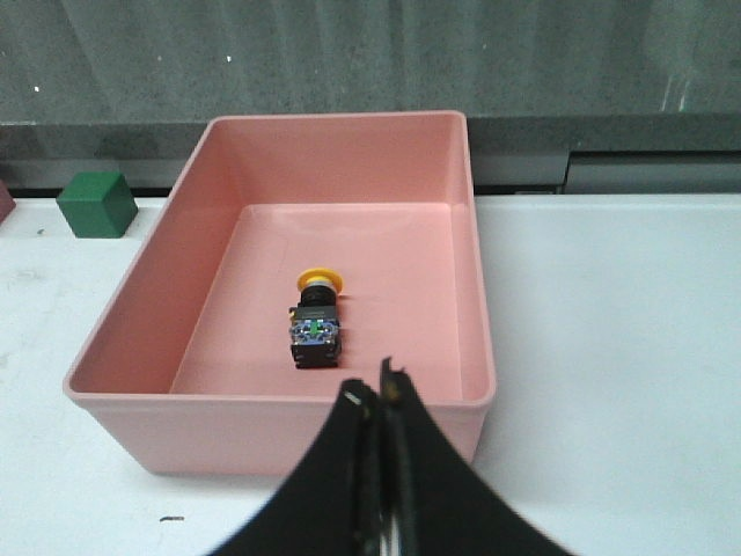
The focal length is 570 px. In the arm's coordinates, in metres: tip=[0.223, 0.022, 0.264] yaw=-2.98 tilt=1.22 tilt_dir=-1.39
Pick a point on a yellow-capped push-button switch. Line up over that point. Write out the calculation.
Yellow-capped push-button switch: pixel (317, 320)
Where the gripper would land: below the picture
Error right in the picture ≈ -0.060 m
Error up in the picture ≈ 0.237 m
Picture right, in the arm's axes = (cos(yaw), sin(yaw)) = (cos(-2.98), sin(-2.98)) = (-0.987, -0.161)
Picture up, in the arm's axes = (-sin(yaw), cos(yaw)) = (0.161, -0.987)
Move = error right * picture right + error up * picture up = -0.060 * (-0.987, -0.161) + 0.237 * (0.161, -0.987) = (0.097, -0.224) m
Target = tip + move = (0.223, 0.022) + (0.097, -0.224) = (0.320, -0.202) m
Distance to move = sqrt(0.097^2 + (-0.224)^2) = 0.244 m
Lined up before the move (within 0.02 m)? 0.244 >= 0.02, so no
